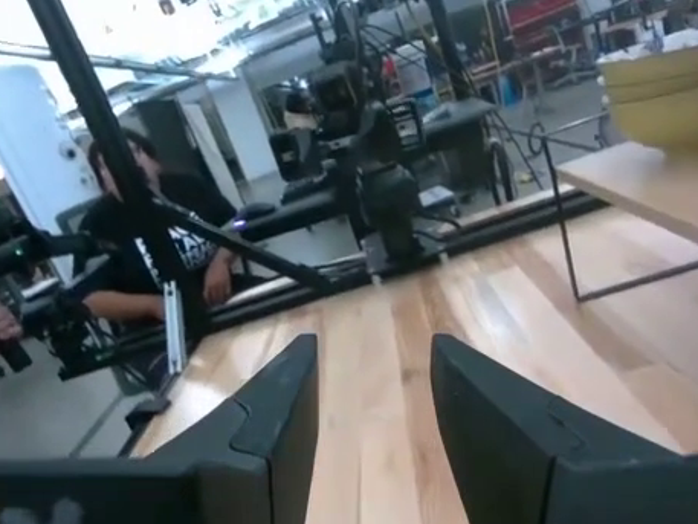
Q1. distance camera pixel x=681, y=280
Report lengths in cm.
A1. Around 49.9cm.

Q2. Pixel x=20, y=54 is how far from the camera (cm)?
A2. Roughly 365.2cm.

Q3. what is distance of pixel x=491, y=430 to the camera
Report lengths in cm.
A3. 7.7cm or so.

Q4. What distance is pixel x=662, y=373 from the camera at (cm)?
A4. It's about 39.1cm away.

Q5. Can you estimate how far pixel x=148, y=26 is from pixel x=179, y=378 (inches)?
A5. The distance is about 170.8in.

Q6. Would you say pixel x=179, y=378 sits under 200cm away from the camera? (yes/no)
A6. Yes.

